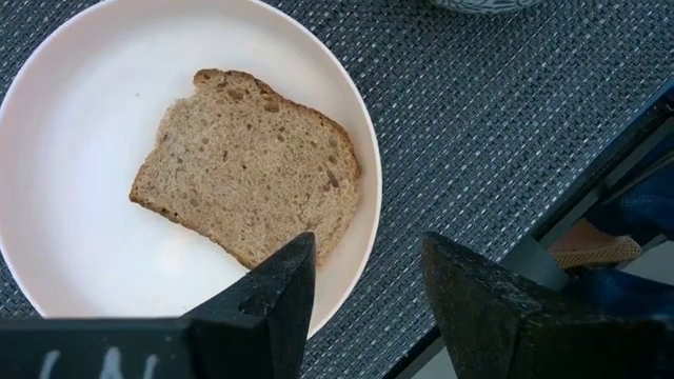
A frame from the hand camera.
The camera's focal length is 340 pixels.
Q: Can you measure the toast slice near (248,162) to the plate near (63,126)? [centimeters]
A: 9.3cm
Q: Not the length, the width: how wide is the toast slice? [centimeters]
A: 11.0cm
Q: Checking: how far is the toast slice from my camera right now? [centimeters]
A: 17.6cm
